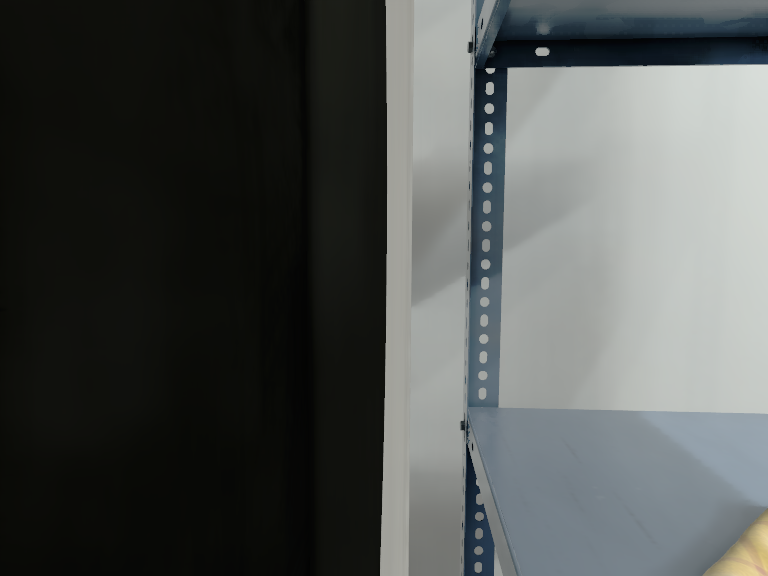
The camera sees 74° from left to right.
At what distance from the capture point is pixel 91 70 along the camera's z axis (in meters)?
0.247

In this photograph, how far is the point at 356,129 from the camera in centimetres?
73.1

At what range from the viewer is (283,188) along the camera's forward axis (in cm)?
61.5

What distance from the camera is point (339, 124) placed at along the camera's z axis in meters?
0.732

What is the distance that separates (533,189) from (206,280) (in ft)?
1.644

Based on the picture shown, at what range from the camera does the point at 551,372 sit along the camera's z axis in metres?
0.749

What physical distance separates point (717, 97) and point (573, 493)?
602mm

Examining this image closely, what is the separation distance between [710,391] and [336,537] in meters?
0.595

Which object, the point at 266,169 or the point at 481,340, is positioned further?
the point at 481,340

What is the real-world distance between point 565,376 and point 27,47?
2.347 ft

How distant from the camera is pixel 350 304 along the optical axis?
2.480ft

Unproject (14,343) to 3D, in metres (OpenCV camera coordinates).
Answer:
(-0.144, 0.022, 0.201)

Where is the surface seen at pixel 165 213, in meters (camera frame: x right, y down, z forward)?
(-0.137, -0.047, 0.322)

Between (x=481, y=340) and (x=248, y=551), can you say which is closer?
(x=248, y=551)

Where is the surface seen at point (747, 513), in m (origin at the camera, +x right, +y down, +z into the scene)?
(0.261, 0.162, 0.369)

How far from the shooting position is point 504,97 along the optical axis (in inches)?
22.23

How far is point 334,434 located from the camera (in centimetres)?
77.7

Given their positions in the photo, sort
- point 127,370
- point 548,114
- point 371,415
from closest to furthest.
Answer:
point 127,370 → point 548,114 → point 371,415

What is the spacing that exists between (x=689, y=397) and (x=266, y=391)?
0.600m

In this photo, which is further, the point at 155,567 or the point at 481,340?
the point at 481,340

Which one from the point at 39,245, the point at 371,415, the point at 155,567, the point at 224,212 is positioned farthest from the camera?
the point at 371,415

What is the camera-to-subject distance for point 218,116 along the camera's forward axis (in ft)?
1.338

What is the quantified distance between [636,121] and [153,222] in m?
0.659
